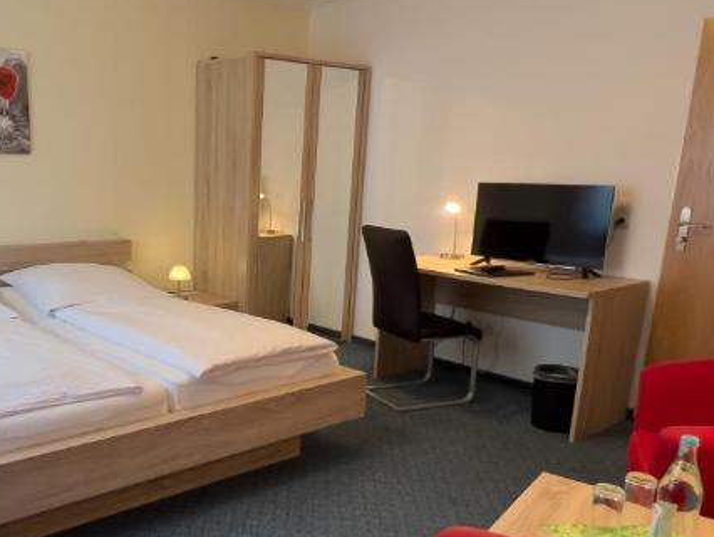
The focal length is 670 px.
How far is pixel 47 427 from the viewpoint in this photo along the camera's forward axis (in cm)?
194

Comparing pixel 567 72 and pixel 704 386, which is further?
pixel 567 72

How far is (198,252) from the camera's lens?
448cm

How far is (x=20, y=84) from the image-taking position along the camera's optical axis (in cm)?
347

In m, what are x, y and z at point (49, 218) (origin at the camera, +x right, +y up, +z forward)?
(-1.82, 0.29, 3.69)

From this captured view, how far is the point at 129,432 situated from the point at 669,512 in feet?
4.92

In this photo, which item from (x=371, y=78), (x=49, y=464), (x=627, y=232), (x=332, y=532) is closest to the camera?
(x=49, y=464)

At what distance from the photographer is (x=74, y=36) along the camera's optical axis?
3.69 meters

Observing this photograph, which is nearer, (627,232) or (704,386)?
(704,386)

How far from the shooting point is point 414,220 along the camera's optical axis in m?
4.66

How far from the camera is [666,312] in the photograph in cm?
376

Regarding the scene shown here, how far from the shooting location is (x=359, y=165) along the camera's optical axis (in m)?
4.83

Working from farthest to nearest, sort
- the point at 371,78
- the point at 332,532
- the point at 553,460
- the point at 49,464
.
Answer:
the point at 371,78 → the point at 553,460 → the point at 332,532 → the point at 49,464

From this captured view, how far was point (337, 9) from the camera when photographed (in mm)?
4944

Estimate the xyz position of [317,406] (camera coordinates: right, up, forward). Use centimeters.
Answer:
(-19, -57, 275)

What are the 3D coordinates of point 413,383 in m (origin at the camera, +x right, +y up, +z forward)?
(0.28, -0.71, 4.23)

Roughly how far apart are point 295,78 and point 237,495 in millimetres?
2811

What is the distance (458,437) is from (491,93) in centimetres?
201

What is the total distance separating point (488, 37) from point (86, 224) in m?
2.56

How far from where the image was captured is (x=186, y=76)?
14.1 ft

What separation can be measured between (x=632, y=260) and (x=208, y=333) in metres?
2.27

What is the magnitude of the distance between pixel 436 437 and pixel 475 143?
6.02ft
